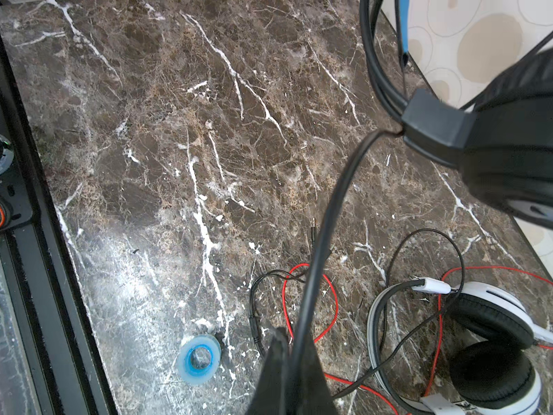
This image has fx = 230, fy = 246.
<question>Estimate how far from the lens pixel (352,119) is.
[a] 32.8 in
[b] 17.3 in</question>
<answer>[b] 17.3 in</answer>
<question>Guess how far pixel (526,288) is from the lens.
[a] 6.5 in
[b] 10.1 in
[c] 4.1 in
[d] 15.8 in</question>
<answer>[d] 15.8 in</answer>
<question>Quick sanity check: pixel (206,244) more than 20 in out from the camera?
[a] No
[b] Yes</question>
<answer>[a] No</answer>
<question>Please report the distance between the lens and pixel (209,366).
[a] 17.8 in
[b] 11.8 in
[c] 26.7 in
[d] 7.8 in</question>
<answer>[b] 11.8 in</answer>
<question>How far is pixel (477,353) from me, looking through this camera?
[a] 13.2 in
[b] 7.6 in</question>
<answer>[a] 13.2 in</answer>
